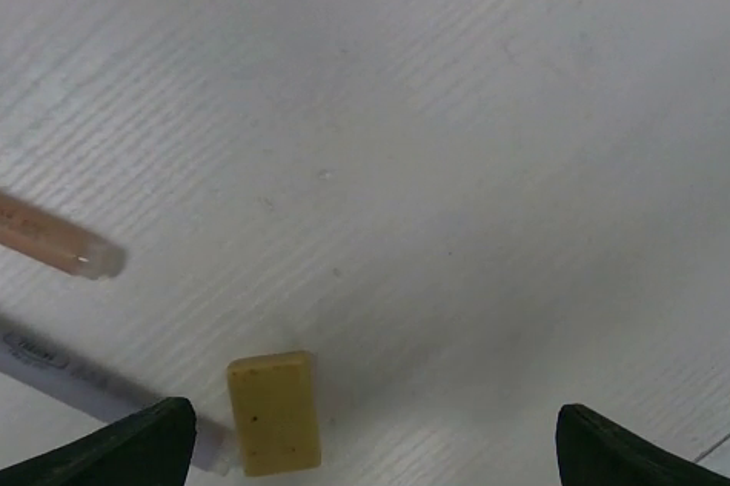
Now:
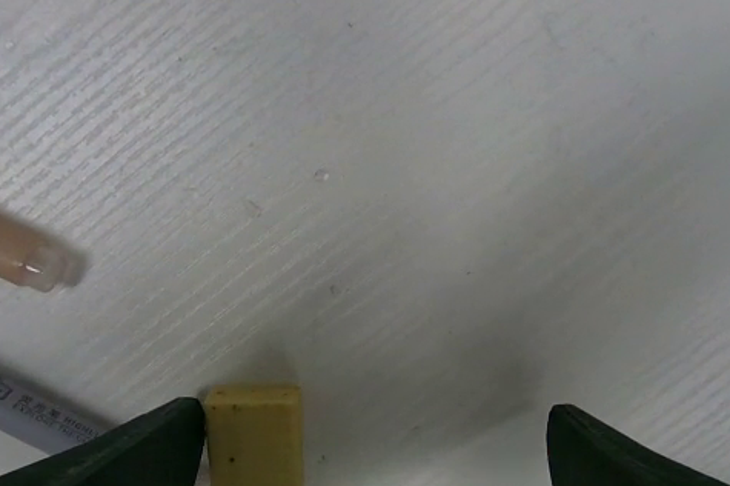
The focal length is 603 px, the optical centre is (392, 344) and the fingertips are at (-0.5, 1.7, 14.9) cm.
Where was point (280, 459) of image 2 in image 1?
[297, 414]
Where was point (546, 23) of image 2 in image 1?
[504, 44]
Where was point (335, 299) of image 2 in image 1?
[339, 280]
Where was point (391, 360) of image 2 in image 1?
[389, 330]
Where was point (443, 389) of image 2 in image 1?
[436, 354]
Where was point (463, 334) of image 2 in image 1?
[451, 306]
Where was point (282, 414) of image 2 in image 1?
[294, 374]
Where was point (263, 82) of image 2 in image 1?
[273, 99]
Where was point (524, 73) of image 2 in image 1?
[489, 84]
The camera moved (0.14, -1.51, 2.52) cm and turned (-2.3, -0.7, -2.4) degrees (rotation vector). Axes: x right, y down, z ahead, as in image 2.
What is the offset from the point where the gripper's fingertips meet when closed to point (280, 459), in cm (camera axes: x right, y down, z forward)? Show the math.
Same point in image 1: (297, 414)
Lens distortion: small
Without the rotation = (297, 414) rotated by (2.3, 0.7, 2.4) degrees = (303, 386)
Disparity in y = 386 - 459 = -73 px
Pixels from centre = 386 - 344 = 42 px
Depth = (focal length * move down - pixels from centre * move ahead) / disparity = (603 * (-1.51) - 42 * 2.52) / (-73) = (-910.53 - 105.84) / (-73) = -1016.37 / (-73) = 13.9 cm
Right of the camera = (x - centre x) * depth / focal length = (280 - 392) * 13.9 / 603 = -2.6 cm
Down from the camera = (y - centre y) * depth / focal length = (459 - 344) * 13.9 / 603 = 2.7 cm
Offset = (right, down, depth) - fingertips = (-2.6, 2.7, 13.9) - (-0.5, 1.7, 14.9) = (-2.1, 1.0, -1.0) cm
Would closing now pinch that exact spot? maybe
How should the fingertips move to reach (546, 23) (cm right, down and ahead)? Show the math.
Same point in image 1: (504, 44)
Lens distortion: small
Without the rotation = (504, 44) rotated by (2.3, 0.7, 2.4) degrees = (527, 18)
Disparity in x = 527 - 546 = -19 px
Pixels from centre = 527 - 392 = 135 px
Depth = (focal length * move right - pixels from centre * move ahead) / disparity = (603 * 0.14 - 135 * 2.52) / (-19) = (84.42 - 340.2) / (-19) = -255.78 / (-19) = 13.5 cm
Right of the camera = (x - centre x) * depth / focal length = (546 - 392) * 13.5 / 603 = 3.4 cm
Down from the camera = (y - centre y) * depth / focal length = (23 - 344) * 13.5 / 603 = -7.2 cm
Offset = (right, down, depth) - fingertips = (3.4, -7.2, 13.5) - (-0.5, 1.7, 14.9) = (3.9, -8.9, -1.4) cm
Would closing now pinch that exact spot? no
